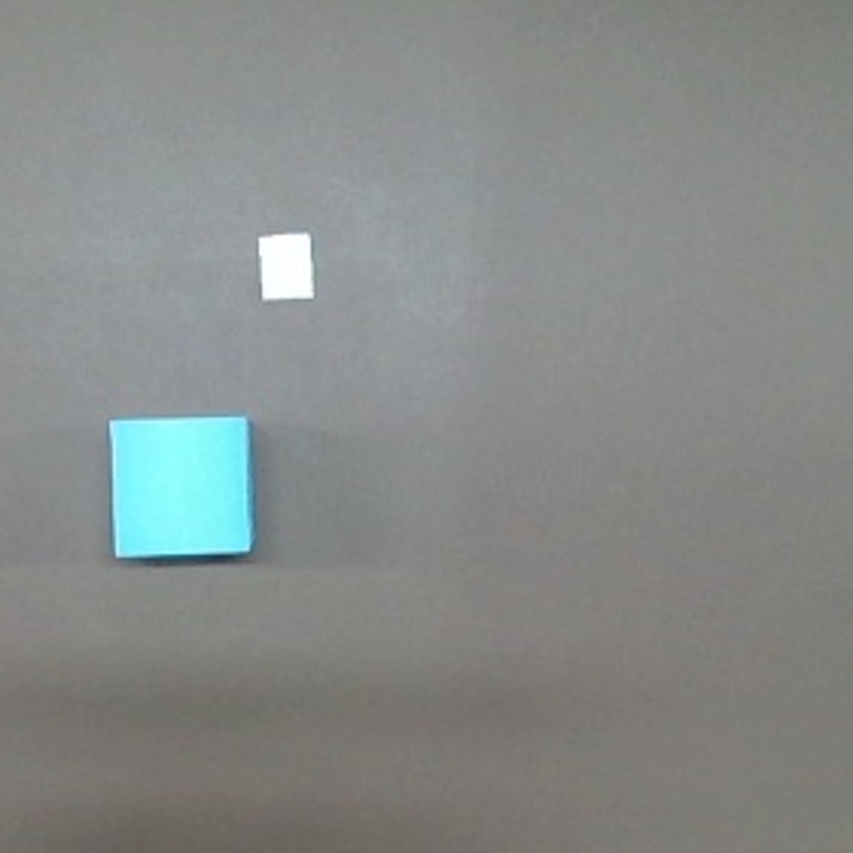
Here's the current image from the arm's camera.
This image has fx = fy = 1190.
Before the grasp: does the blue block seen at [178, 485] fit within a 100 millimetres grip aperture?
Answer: Yes
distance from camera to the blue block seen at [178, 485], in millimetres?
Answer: 527 millimetres
